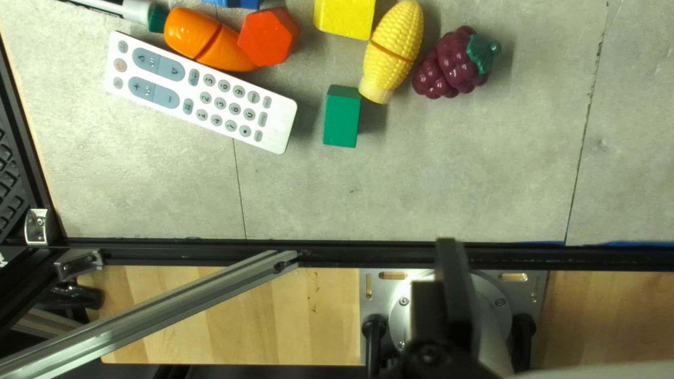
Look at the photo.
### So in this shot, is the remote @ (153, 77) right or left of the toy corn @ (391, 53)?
Left

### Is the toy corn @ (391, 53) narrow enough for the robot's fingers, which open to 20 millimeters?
No

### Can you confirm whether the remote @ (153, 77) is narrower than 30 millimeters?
No

